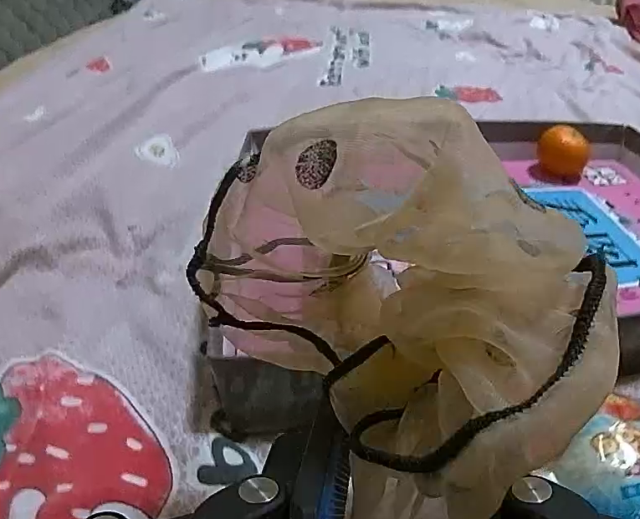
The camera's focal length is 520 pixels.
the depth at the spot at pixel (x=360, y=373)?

9.0 centimetres

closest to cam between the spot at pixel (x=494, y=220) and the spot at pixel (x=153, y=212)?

the spot at pixel (x=494, y=220)

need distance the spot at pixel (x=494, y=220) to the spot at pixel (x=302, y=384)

11.0 centimetres

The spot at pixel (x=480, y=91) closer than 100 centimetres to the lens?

yes

